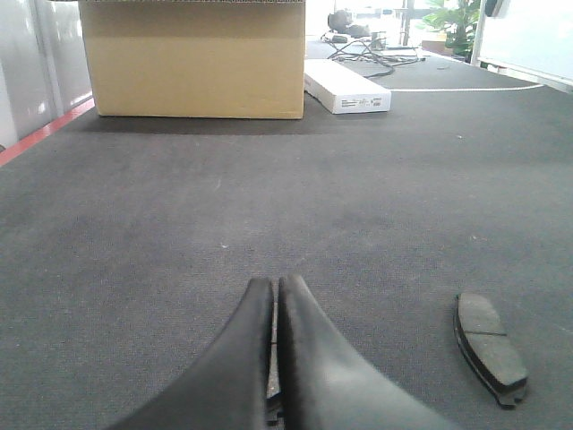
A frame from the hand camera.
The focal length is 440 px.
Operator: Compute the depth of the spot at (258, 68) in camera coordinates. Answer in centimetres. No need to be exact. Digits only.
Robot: 94
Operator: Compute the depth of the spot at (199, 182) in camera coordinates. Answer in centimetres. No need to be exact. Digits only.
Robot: 64
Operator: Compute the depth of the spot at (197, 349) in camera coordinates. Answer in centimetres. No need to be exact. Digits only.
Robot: 34
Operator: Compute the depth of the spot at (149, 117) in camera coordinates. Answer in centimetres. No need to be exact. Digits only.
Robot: 98
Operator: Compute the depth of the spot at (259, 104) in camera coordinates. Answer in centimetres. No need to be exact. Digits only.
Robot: 97
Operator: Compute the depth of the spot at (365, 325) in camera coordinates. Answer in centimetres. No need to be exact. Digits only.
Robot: 36
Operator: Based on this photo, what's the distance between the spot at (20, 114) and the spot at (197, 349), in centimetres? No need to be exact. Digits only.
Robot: 74
